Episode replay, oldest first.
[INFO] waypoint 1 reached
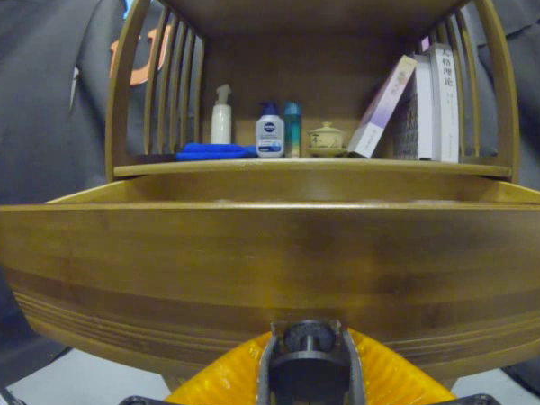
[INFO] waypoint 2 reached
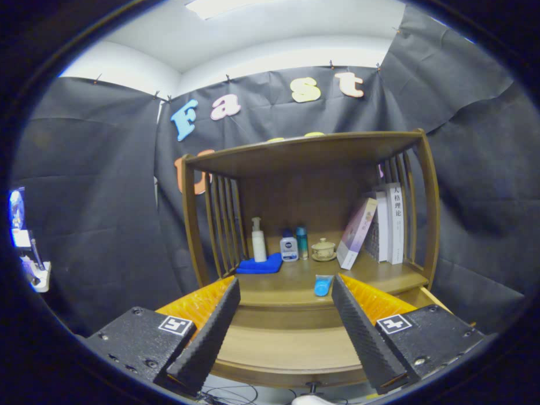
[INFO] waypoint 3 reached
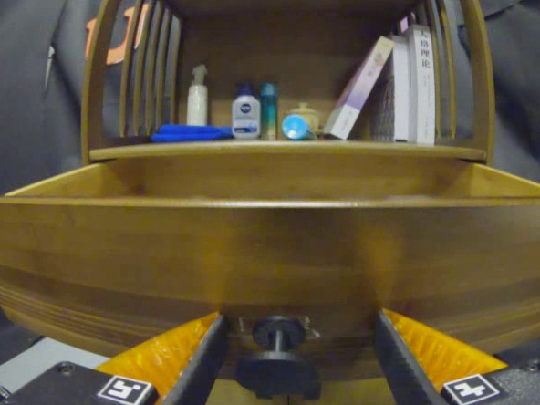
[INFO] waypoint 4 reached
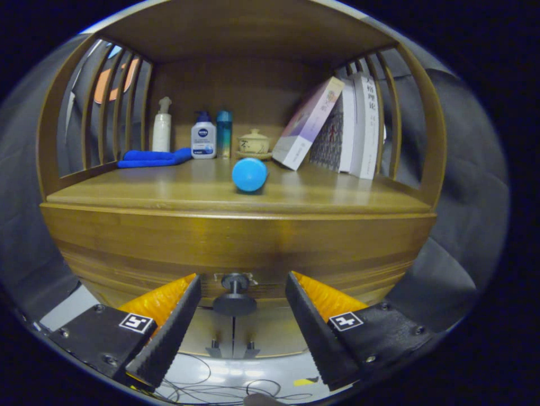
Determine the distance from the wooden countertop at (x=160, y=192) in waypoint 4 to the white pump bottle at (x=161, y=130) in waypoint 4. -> 31.5cm.
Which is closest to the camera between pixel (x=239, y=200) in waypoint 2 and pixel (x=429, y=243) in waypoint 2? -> Pixel (x=429, y=243) in waypoint 2.
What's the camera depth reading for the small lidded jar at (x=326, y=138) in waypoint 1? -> 56.3cm.
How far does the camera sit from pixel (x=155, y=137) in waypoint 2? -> 111.5cm.
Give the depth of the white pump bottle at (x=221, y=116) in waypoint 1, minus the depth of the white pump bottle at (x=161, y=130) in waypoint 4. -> 26.5cm.
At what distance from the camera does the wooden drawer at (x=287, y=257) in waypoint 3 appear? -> 13.2cm.
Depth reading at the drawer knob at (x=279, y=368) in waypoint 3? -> 10.5cm.
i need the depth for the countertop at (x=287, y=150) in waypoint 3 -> 32.7cm.
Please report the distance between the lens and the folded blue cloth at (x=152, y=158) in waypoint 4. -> 28.5cm.
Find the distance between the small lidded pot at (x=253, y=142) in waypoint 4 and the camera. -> 37.4cm.
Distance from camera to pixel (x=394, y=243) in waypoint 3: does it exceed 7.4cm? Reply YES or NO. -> YES.
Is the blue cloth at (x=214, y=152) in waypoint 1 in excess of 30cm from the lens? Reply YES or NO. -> YES.
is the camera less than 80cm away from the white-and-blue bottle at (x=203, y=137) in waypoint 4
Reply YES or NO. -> YES.
